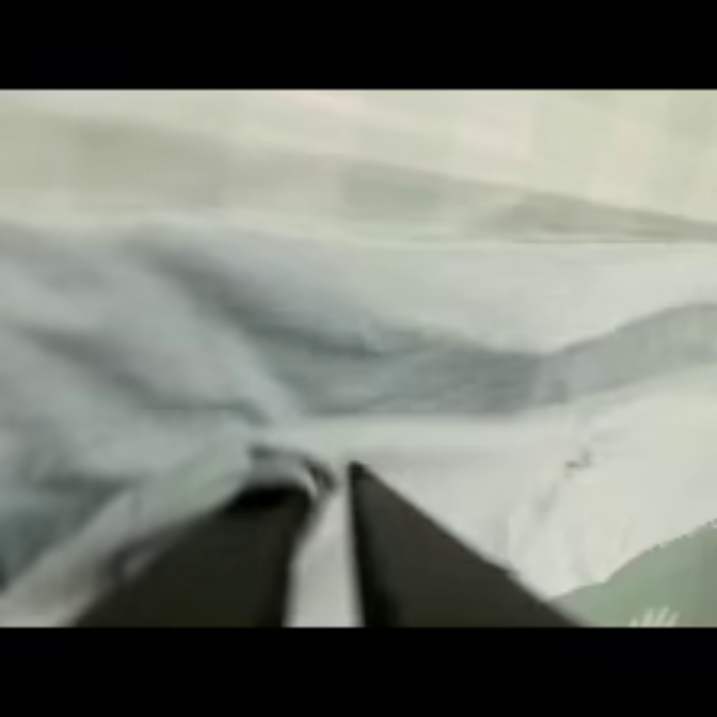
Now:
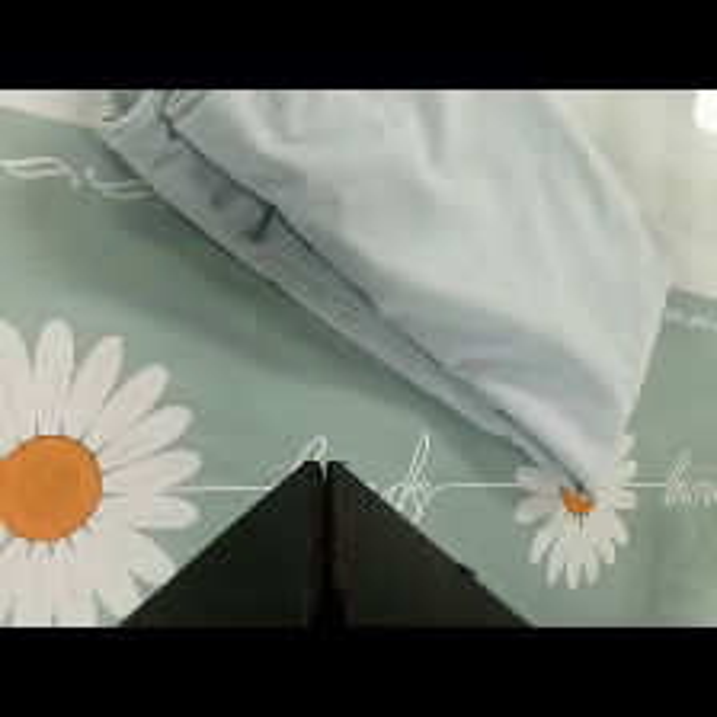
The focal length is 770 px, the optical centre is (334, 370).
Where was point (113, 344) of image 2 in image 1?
out of view
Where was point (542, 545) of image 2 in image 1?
out of view
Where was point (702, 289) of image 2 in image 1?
out of view
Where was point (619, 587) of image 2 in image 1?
out of view
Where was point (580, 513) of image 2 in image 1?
out of view
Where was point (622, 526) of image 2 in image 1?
out of view
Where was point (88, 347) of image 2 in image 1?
out of view
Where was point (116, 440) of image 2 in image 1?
out of view
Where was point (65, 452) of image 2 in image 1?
out of view
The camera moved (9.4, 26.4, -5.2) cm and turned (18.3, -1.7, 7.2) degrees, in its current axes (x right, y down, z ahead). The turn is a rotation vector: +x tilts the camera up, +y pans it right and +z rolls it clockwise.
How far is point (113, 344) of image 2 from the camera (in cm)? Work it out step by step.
Match in image 1: out of view, so can't triangulate
Estimated depth ≈ 28.8 cm
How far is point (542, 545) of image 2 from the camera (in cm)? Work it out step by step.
Match in image 1: out of view, so can't triangulate
Estimated depth ≈ 43.7 cm
